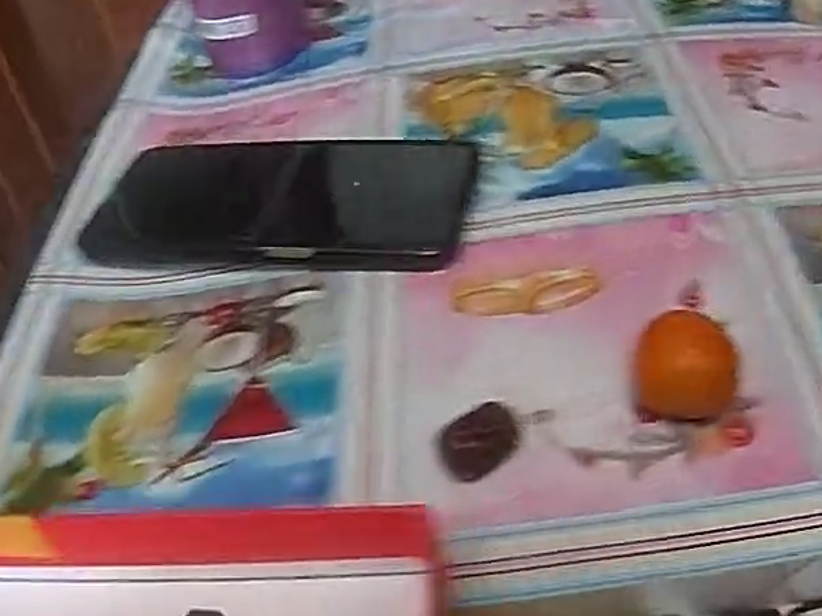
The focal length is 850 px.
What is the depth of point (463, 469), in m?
0.244
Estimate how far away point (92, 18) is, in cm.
120.8
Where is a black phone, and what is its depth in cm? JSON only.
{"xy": [327, 202], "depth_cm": 33.2}
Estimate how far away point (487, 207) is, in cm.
33.5
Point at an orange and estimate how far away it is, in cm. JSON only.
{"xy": [685, 357], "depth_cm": 23.6}
